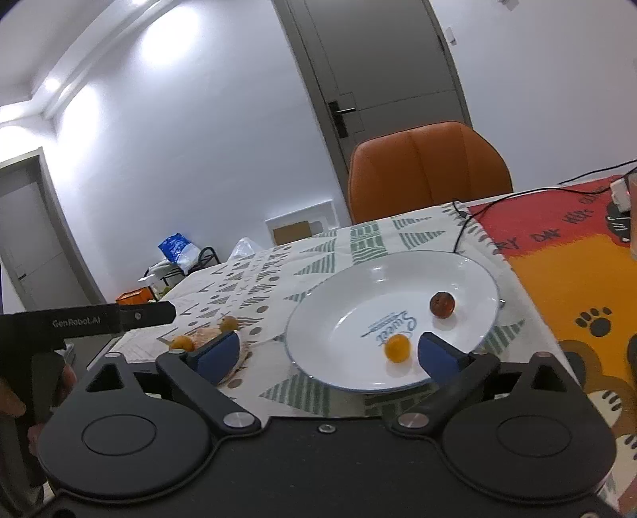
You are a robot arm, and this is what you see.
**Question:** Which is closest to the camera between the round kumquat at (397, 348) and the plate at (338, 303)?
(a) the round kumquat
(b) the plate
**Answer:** (a)

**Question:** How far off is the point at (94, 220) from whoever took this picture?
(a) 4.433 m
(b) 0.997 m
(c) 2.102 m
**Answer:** (c)

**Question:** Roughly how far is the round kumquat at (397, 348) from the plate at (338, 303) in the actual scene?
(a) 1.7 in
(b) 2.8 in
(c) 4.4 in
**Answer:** (c)

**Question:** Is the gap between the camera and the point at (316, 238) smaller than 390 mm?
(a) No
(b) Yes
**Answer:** (a)

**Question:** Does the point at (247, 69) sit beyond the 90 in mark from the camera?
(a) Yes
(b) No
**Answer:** (b)

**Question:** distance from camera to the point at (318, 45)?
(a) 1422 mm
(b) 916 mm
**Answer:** (a)

